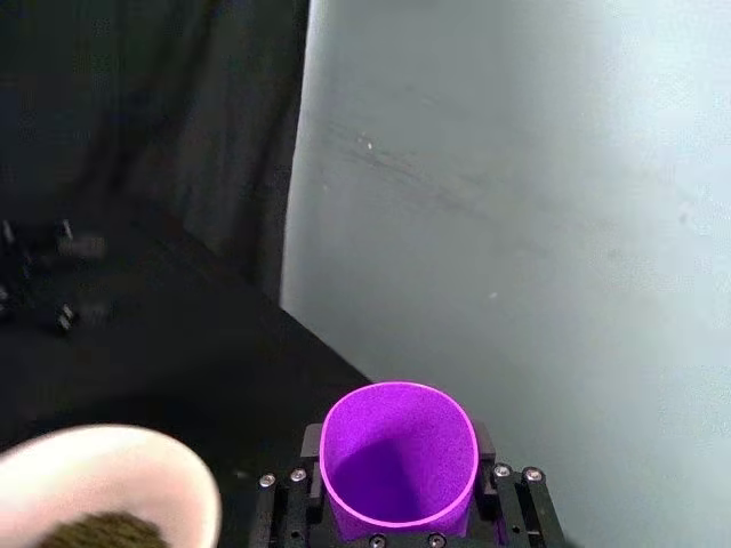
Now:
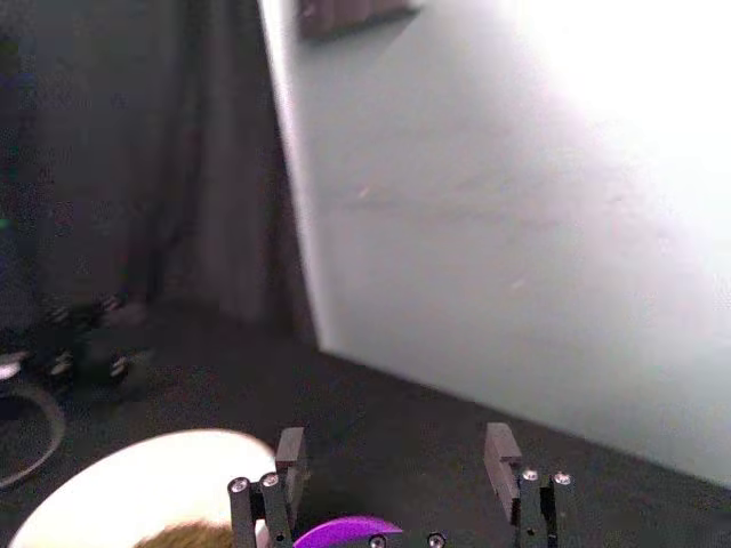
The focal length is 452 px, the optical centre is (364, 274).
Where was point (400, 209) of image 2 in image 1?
[402, 178]
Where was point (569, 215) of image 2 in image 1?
[566, 251]
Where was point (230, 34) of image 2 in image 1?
out of view
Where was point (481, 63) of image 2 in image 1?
[540, 60]
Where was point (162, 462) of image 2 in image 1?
[97, 452]
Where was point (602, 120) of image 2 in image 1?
[636, 172]
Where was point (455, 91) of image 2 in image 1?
[501, 79]
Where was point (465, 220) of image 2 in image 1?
[463, 216]
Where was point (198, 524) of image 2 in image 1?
[122, 515]
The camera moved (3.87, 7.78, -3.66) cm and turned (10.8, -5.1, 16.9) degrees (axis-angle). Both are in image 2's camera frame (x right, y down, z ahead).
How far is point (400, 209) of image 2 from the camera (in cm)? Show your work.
In image 1: (402, 178)
Lens distortion: small
Corrected for the turn = (402, 178) rotated by (-10.8, 5.1, -16.9) degrees = (424, 250)
Shift in y = 250 - 209 = 41 px
Pixels from centre = 250 - 274 = -24 px
Depth = (focal length * move down - pixels from centre * move ahead) / shift = (452 * 7.78 - (-24) * (-3.66)) / 41 = (3516.56 - 87.84) / 41 = 3428.72 / 41 = 83.6 cm
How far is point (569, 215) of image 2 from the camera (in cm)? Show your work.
In image 1: (566, 251)
Lens distortion: small
Corrected for the turn = (566, 251) rotated by (-10.8, 5.1, -16.9) degrees = (611, 270)
Shift in y = 270 - 215 = 55 px
Pixels from centre = 270 - 274 = -4 px
Depth = (focal length * move down - pixels from centre * move ahead) / shift = (452 * 7.78 - (-4) * (-3.66)) / 55 = (3516.56 - 14.64) / 55 = 3501.92 / 55 = 63.7 cm
